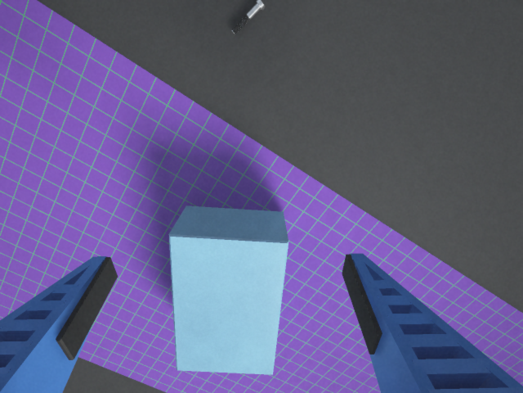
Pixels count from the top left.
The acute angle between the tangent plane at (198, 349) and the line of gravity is 90°.
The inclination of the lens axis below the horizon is 69°.
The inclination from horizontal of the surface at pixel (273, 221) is 90°.
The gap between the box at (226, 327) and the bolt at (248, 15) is 9 centimeters.
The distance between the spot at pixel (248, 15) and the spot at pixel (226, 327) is 16 centimeters.
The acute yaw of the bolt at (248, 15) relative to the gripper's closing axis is 41°.
